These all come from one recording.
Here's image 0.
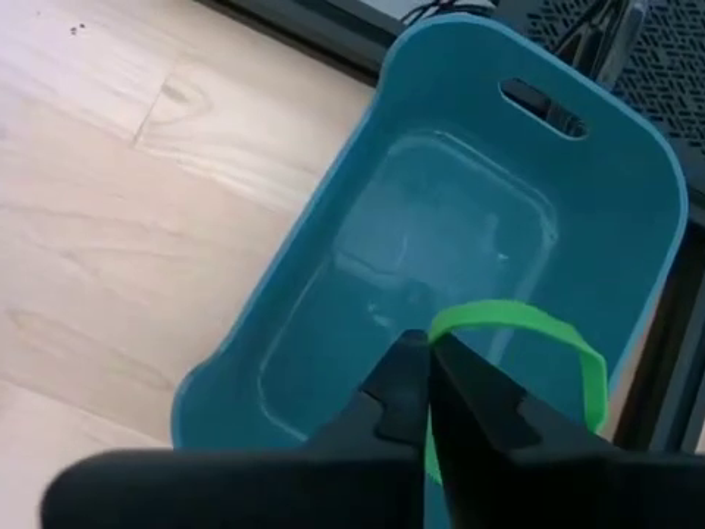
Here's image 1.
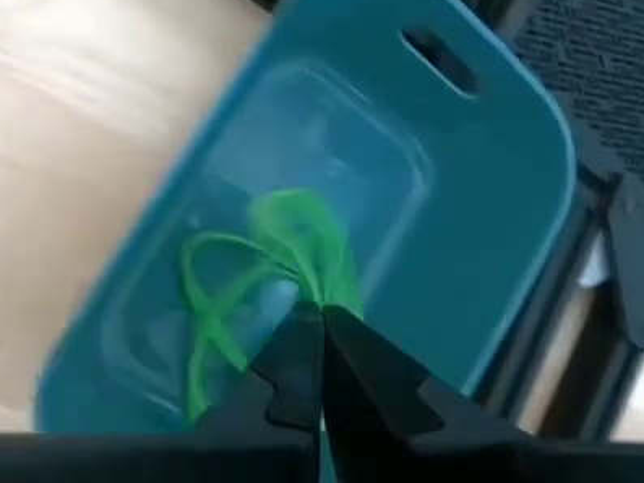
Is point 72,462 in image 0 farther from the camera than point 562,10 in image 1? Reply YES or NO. NO
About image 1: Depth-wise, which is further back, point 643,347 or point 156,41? point 643,347
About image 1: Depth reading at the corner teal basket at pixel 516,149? 17.4 centimetres
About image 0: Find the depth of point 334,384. 17.9 centimetres
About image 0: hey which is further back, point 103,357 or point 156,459 point 103,357
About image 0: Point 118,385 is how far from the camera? 17.7 centimetres
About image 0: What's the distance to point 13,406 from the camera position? 17.4 centimetres
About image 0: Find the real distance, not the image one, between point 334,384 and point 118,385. 7.7 centimetres
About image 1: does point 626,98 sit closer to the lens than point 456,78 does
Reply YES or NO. NO
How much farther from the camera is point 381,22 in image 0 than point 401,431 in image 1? 11.9 centimetres
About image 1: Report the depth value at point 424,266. 19.3 centimetres
